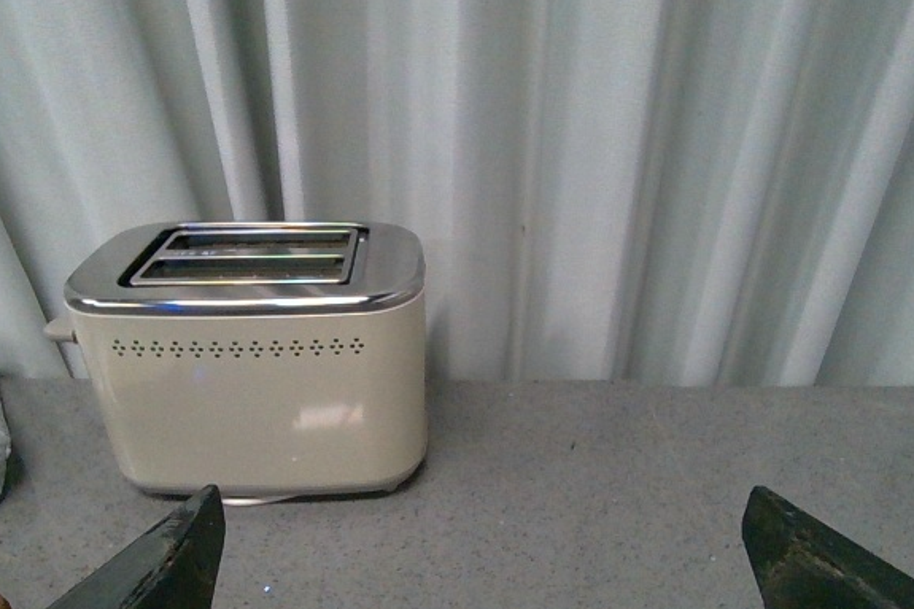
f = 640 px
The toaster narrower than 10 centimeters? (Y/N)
N
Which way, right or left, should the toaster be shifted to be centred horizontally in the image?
Right
